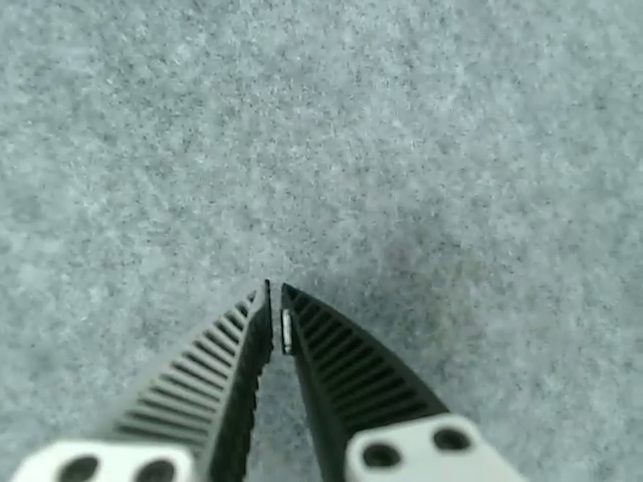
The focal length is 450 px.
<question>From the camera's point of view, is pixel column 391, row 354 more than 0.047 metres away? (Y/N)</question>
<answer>Y</answer>
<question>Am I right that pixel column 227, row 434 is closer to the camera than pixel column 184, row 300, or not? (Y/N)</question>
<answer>Y</answer>
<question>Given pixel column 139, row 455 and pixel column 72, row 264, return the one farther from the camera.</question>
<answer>In this photo, of pixel column 139, row 455 and pixel column 72, row 264, the more distant one is pixel column 72, row 264.</answer>
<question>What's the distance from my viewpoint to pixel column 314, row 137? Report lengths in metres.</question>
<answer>The distance from the camera to pixel column 314, row 137 is 0.155 metres.</answer>
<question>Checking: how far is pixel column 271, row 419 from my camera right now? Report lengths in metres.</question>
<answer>The camera sees pixel column 271, row 419 at a depth of 0.140 metres.</answer>
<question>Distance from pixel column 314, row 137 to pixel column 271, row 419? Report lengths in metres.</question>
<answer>From pixel column 271, row 419 to pixel column 314, row 137 it is 0.093 metres.</answer>
